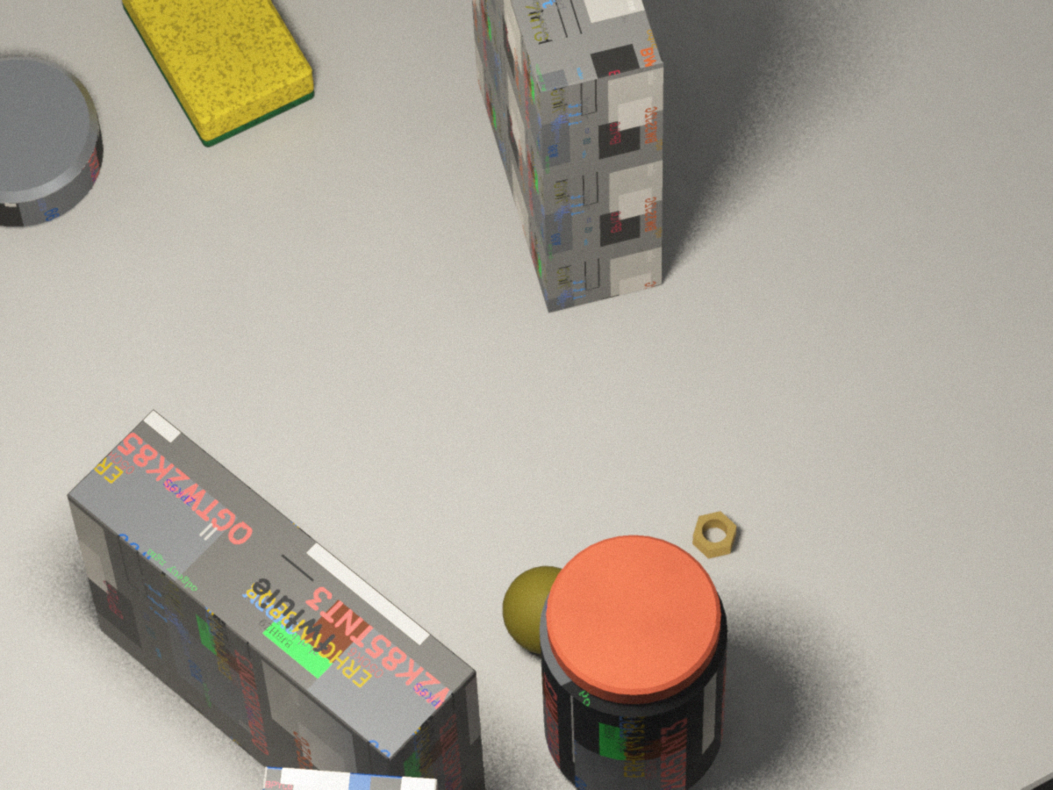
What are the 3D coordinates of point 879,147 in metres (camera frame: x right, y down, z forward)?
(0.181, -0.126, 2.457)

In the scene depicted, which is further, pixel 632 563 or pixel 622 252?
pixel 622 252

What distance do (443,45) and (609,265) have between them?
0.575 feet

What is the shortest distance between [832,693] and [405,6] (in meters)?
0.443

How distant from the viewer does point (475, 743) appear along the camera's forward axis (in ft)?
7.321

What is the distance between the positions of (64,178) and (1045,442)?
0.510 meters

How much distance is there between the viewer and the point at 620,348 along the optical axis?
94.85 inches

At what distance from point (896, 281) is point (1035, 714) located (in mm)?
244

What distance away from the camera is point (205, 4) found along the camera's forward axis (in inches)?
97.28

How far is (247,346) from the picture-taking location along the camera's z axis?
2414mm

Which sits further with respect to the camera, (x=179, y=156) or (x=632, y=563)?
(x=179, y=156)

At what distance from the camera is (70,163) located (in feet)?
7.949

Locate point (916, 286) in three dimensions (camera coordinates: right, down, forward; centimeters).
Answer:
(19.7, -5.5, 242.1)

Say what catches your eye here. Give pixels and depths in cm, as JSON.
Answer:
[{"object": "box", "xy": [578, 139], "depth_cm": 226.7}, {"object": "nut", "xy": [714, 522], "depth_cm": 235.9}]

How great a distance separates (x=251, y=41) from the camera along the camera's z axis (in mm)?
2461

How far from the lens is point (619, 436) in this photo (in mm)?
2388

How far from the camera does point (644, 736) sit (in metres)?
2.216
